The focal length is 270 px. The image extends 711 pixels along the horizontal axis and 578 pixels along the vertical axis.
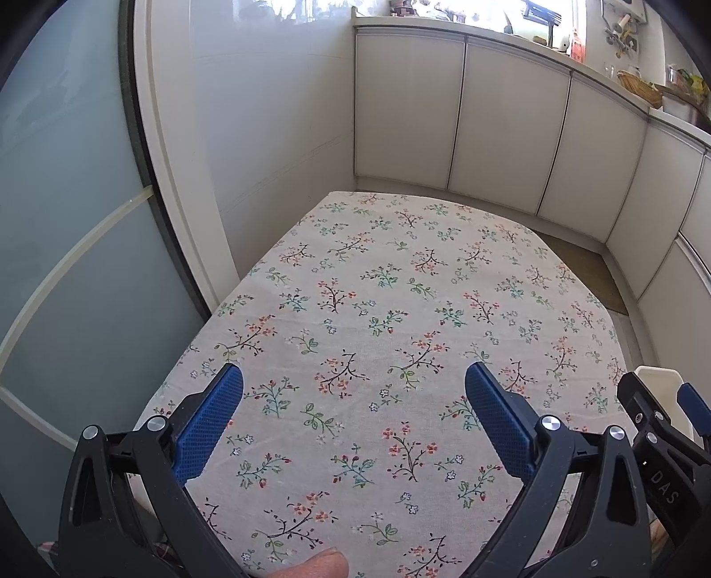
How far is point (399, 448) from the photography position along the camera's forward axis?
0.727ft

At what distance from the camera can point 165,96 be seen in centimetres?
17.3

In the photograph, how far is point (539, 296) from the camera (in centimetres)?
36.0

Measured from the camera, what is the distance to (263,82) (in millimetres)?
432

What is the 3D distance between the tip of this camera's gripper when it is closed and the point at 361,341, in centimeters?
17.8

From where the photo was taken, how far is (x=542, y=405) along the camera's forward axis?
0.238m

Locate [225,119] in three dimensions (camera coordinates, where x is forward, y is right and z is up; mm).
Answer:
(386, -236, 311)

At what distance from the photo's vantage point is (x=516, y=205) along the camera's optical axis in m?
0.938

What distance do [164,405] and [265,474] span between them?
0.455ft

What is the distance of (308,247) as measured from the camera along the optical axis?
0.433 meters

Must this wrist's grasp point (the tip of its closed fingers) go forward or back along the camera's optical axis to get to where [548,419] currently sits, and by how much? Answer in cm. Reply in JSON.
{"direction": "back", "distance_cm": 6.8}

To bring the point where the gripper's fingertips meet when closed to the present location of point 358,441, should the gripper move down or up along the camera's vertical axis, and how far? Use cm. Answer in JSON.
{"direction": "down", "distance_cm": 10.5}

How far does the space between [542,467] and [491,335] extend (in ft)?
0.963

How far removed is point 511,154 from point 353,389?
1.000 m

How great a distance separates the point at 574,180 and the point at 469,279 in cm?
88.3

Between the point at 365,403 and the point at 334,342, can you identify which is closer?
the point at 365,403

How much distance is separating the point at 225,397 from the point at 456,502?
0.729 feet

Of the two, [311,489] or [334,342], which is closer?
[311,489]

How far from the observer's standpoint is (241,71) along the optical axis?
363 mm

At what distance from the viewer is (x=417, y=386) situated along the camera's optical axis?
26.8 cm

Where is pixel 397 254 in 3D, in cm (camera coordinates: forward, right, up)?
(41.1, 6.3, 5.4)

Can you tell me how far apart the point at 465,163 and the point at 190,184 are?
0.960 metres

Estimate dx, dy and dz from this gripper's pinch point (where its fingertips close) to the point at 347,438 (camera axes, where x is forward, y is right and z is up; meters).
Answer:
(0.099, -0.007, -0.102)

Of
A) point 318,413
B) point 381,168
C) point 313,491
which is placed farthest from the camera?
point 381,168

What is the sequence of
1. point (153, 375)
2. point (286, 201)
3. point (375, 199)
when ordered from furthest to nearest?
1. point (286, 201)
2. point (375, 199)
3. point (153, 375)

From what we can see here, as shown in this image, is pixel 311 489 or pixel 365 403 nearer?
pixel 311 489

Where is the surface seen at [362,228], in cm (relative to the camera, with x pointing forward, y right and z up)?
(46.4, 1.2, 10.6)
